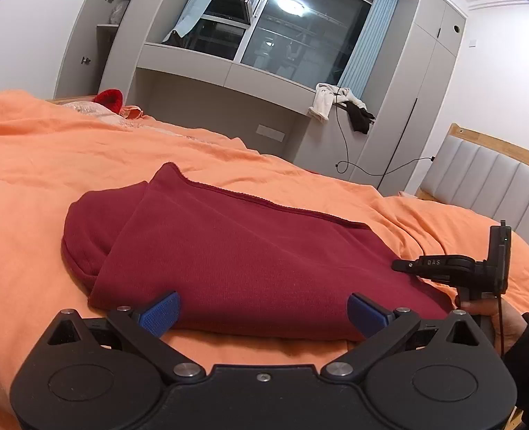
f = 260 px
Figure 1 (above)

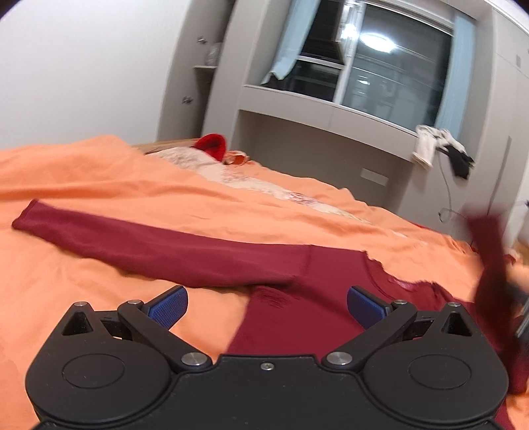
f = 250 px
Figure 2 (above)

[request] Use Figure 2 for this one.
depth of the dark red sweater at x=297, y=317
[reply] 0.3 metres.
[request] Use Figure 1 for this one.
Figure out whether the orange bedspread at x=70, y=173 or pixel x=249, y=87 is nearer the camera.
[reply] The orange bedspread at x=70, y=173.
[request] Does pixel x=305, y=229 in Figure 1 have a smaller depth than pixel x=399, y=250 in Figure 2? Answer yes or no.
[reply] Yes.
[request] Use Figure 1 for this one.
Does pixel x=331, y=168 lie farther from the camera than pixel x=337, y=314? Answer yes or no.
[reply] Yes.
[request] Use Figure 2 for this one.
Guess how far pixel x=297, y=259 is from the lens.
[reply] 0.4 metres.
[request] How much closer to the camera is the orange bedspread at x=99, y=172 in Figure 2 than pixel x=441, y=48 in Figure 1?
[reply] 1.1 metres.
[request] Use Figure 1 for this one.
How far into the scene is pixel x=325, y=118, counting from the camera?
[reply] 1.7 metres.
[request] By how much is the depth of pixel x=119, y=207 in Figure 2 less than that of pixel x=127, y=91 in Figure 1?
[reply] 1.2 metres.
